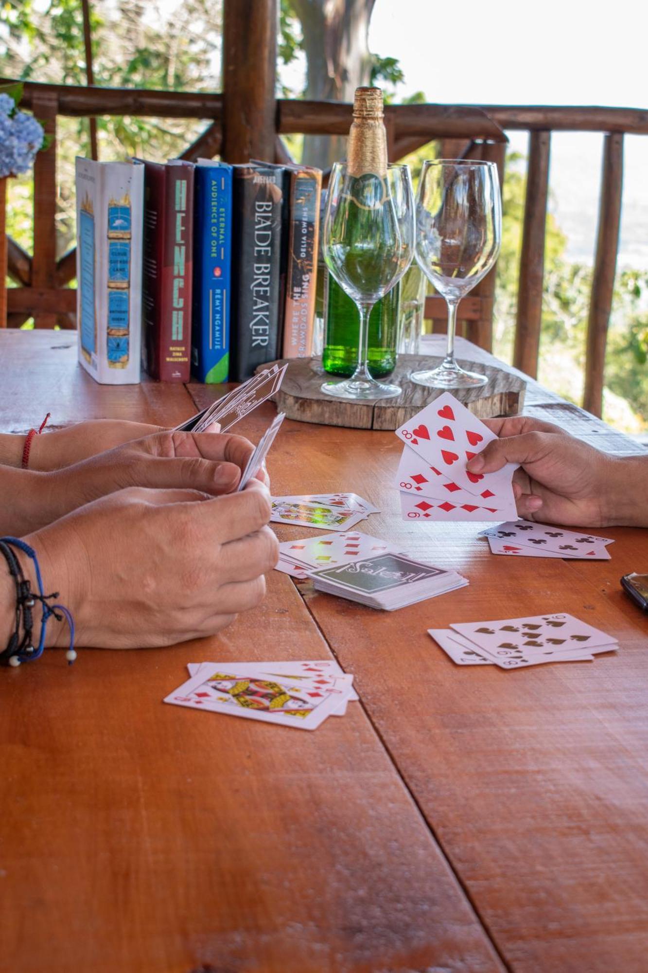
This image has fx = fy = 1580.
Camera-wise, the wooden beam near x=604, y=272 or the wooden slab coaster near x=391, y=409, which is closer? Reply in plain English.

Between the wooden beam near x=604, y=272 and the wooden slab coaster near x=391, y=409, the one that comes first in depth is the wooden slab coaster.

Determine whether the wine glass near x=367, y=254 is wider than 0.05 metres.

yes

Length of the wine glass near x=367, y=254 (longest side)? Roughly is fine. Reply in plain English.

The estimate for the length of the wine glass near x=367, y=254 is 0.2 metres.

